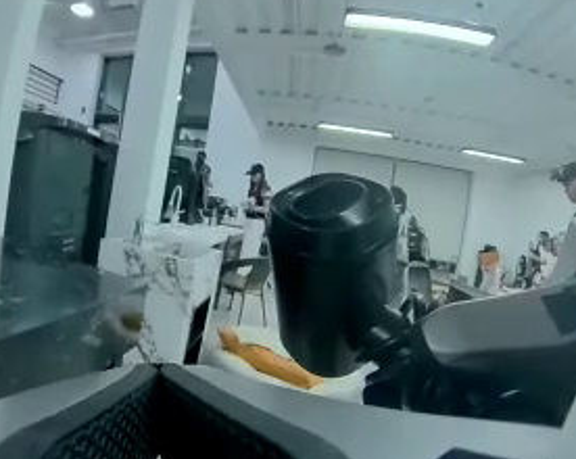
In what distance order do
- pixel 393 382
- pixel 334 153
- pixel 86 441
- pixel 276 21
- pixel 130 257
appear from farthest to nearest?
pixel 334 153
pixel 276 21
pixel 130 257
pixel 393 382
pixel 86 441

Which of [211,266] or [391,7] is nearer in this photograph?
[211,266]

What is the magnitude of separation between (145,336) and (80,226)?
694 mm

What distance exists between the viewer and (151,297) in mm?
1193

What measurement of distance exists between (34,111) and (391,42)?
3.329 m

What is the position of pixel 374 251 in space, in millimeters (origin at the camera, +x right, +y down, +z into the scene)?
(45, 11, 176)

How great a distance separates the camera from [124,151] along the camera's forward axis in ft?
5.081

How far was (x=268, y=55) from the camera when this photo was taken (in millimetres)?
3543

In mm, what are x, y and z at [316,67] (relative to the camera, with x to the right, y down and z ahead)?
(457, -2009, 3895)

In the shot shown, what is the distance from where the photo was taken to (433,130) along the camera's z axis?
503.6 cm

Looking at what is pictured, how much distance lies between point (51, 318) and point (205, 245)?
1.486 m

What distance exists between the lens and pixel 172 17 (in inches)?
59.73

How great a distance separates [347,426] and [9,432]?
0.262 ft

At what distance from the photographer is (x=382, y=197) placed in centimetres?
18.6

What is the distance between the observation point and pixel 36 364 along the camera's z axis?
312 mm

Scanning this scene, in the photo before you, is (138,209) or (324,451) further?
(138,209)

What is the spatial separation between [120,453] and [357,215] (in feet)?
0.490

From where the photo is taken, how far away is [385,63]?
3.597 metres

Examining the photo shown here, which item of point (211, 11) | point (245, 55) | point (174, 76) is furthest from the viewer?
point (245, 55)

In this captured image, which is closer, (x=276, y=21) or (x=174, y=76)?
(x=174, y=76)

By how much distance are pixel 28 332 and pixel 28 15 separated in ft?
3.847

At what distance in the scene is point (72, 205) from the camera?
1262 millimetres

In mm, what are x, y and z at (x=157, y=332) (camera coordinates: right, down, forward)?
(-510, 442, 1204)
